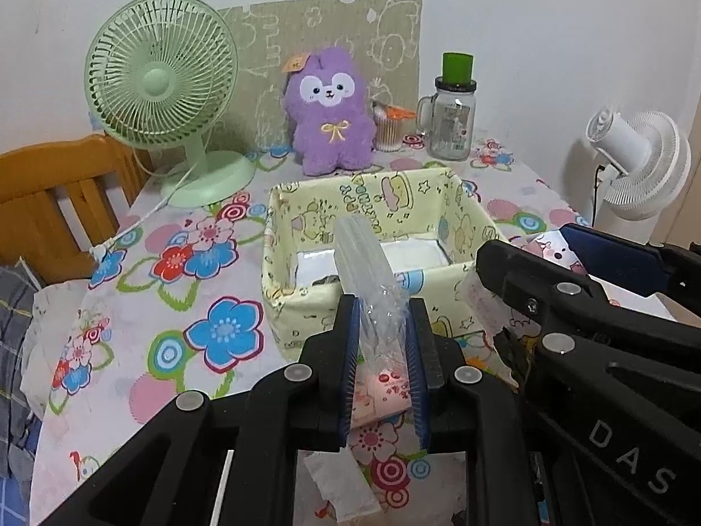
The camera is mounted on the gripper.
Across the image, toward the green fan, which way does the purple plush need to go? Left or right?
Left
Compared with 30 cm, is the purple plush wider?
No
camera-relative depth of the green fan versus the purple plush: closer or farther?
Closer
